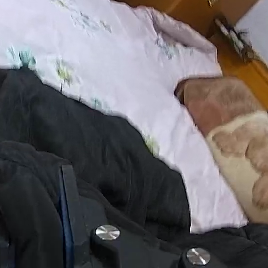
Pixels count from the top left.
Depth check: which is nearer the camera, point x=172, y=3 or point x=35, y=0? Point x=35, y=0
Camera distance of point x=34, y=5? About 727 mm
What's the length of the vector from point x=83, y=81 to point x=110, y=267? About 623 mm
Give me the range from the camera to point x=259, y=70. About 1598 mm
